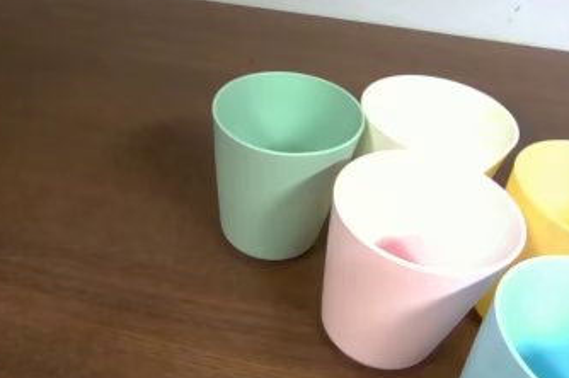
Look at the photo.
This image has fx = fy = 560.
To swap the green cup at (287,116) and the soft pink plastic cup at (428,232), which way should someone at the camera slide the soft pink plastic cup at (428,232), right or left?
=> left
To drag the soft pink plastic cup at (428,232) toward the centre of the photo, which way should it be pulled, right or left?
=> left
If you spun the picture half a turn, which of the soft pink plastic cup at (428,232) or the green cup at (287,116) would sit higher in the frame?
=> the soft pink plastic cup
